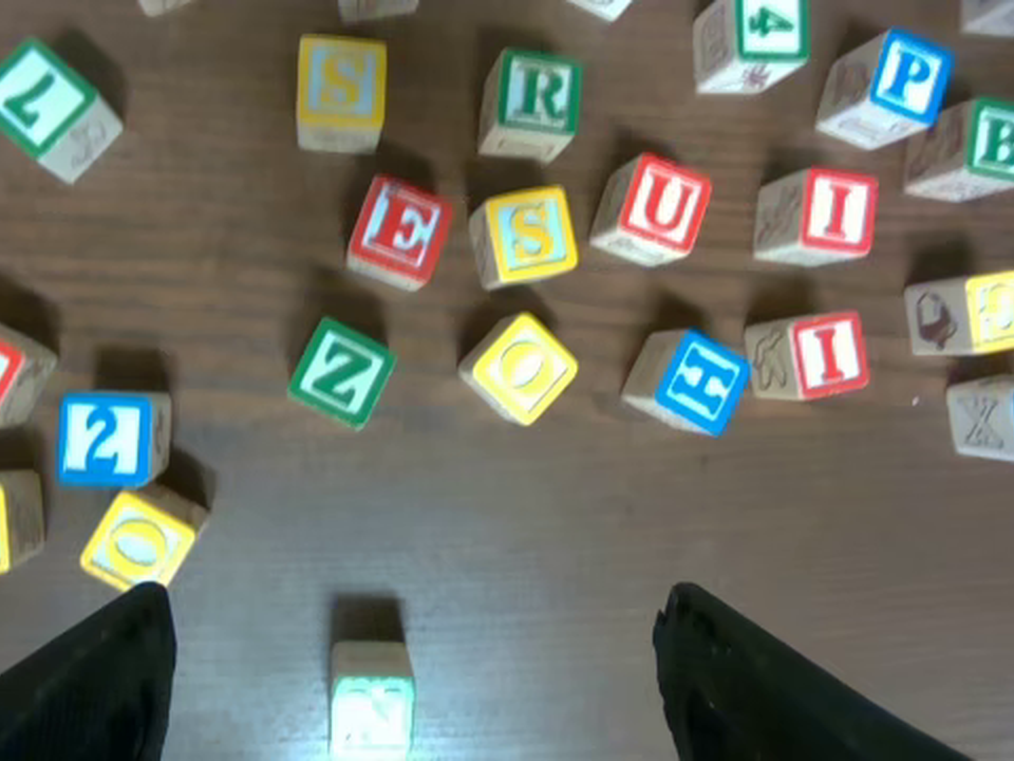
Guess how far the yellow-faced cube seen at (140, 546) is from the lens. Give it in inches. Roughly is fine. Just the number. 9
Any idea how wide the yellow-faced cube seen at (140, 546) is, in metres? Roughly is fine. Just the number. 0.03
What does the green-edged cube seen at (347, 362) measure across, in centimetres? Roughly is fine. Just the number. 3
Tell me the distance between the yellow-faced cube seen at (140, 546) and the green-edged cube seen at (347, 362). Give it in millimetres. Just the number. 94
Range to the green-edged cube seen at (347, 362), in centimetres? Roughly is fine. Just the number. 24
